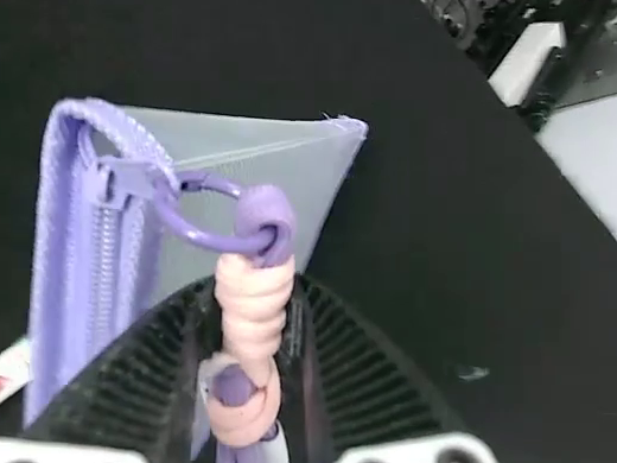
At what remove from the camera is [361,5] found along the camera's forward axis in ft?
1.147

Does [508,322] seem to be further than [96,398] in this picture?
Yes

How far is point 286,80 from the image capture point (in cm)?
33.1

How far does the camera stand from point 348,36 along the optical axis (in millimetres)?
346

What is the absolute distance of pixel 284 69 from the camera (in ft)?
1.086

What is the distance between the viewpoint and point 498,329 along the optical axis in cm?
38.1

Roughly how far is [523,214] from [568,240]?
0.145 feet

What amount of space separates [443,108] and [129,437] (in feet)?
1.087

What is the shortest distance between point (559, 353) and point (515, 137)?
15.8 centimetres

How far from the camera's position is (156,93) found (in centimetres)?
30.4

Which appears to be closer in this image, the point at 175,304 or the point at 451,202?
the point at 175,304

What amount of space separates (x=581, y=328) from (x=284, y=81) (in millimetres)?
280

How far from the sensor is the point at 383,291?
35.2cm

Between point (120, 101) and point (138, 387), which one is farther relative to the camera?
point (120, 101)

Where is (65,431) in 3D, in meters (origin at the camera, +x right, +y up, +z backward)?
(-0.037, -0.030, -0.083)

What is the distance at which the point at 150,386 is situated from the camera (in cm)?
9.3

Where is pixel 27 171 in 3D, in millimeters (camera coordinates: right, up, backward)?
(-148, 32, -279)
